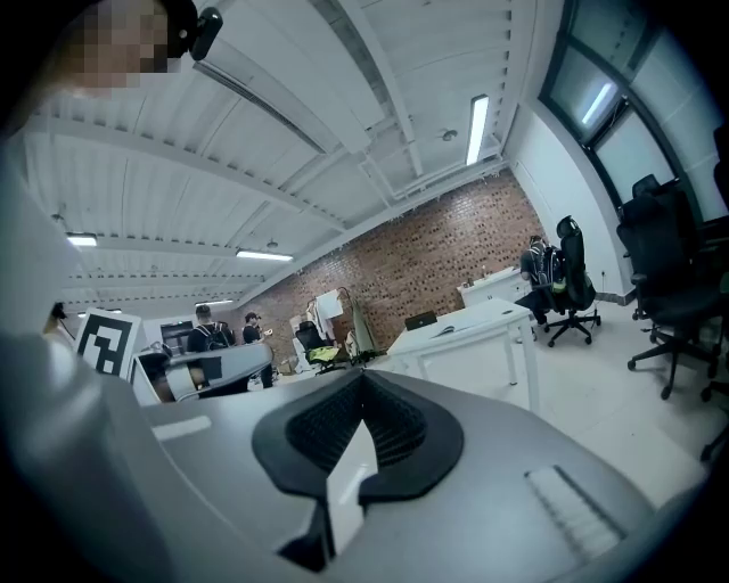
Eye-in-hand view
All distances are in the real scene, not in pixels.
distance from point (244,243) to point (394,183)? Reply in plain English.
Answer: Point (244,243) and point (394,183) sit about 9.8 ft from each other.
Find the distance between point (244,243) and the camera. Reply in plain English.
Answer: Point (244,243) sits 9.3 ft from the camera.
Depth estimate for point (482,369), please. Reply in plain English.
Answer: Point (482,369) is at a depth of 5.1 ft.
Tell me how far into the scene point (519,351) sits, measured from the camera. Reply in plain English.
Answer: Looking through the camera, point (519,351) is about 4.9 ft away.
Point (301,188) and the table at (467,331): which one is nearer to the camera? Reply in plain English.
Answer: Between point (301,188) and the table at (467,331), the one closer to the camera is the table at (467,331).
